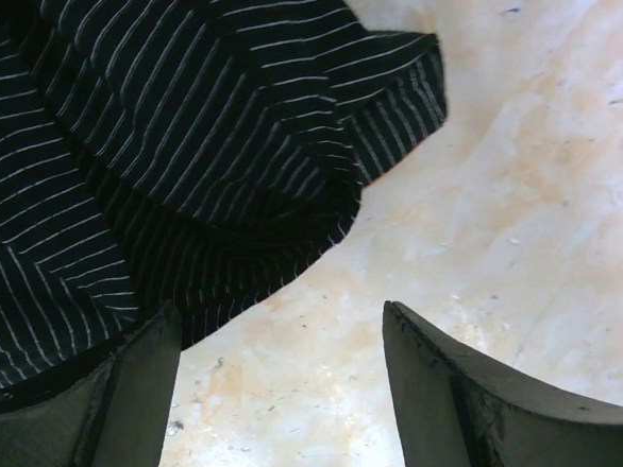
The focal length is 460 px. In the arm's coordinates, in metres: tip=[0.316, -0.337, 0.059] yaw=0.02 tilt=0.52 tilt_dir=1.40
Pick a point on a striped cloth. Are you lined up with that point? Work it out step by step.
Striped cloth: pixel (103, 158)
Spot straight below the gripper: (276, 291)
Offset right in the image ≈ -0.053 m
Offset up in the image ≈ 0.049 m
Image right, in the arm's axes = (cos(yaw), sin(yaw)) = (cos(0.02), sin(0.02)) = (1.000, 0.020)
Image up, in the arm's axes = (-sin(yaw), cos(yaw)) = (-0.020, 1.000)
Move = offset right · image right + offset up · image up = -0.053 · (1.000, 0.020) + 0.049 · (-0.020, 1.000) = (-0.054, 0.048) m
Goal = tip + move = (0.316, -0.337) + (-0.054, 0.048) = (0.262, -0.289) m
Length of the move = √((-0.054)² + 0.048²) = 0.072 m
Lined up (within 0.02 m)? 0.072 ≥ 0.02, so no
